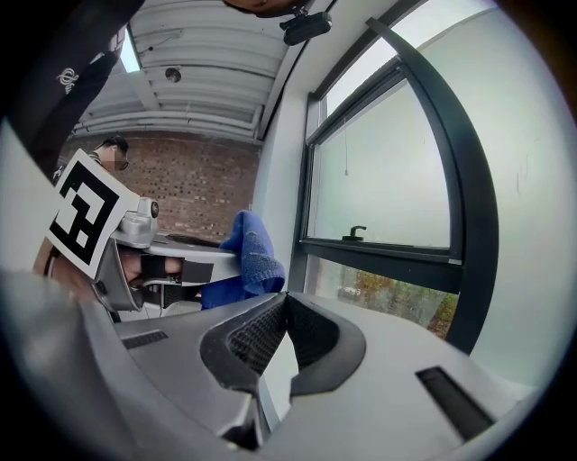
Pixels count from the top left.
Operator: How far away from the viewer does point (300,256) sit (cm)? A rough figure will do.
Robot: 98 cm.
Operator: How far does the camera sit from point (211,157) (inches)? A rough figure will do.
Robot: 67 in.
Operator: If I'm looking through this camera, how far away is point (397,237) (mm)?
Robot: 394 mm.
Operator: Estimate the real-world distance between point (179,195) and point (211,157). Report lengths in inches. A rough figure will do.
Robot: 29 in.
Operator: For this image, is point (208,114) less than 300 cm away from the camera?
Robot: Yes.
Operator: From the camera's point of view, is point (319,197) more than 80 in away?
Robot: No.
